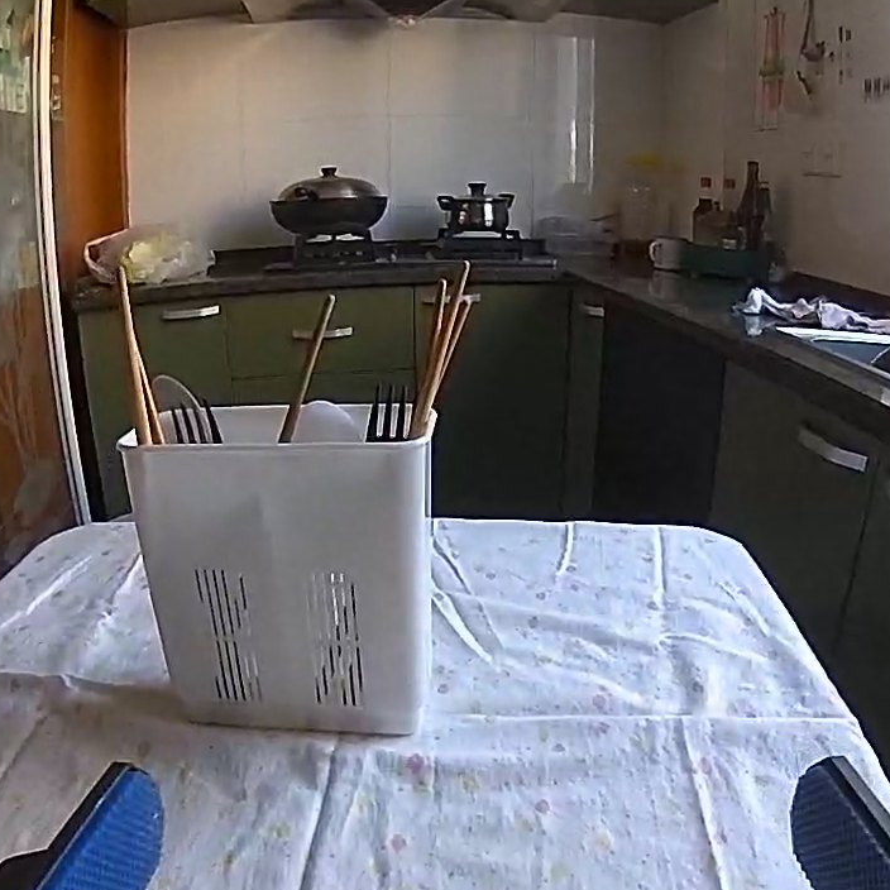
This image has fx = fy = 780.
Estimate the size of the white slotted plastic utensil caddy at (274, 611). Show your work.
Actual size: about 16.4 cm
Opposite edges: (274, 406), (274, 727)
Apparent size = 727 - 406 = 321 px
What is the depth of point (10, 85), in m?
1.25
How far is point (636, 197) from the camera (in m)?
2.29
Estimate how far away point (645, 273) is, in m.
1.86
